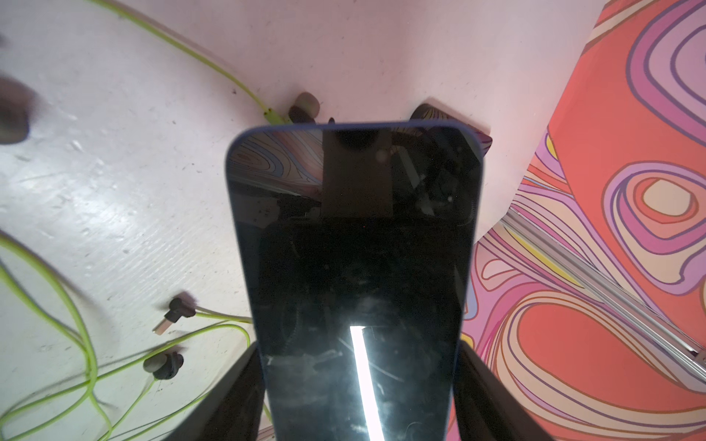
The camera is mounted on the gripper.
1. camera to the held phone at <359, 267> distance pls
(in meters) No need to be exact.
0.08m
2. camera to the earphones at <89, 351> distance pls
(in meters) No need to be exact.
0.12m
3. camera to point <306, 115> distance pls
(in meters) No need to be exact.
0.12m
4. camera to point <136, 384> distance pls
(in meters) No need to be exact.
0.18m
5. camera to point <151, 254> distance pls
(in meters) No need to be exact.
0.12m
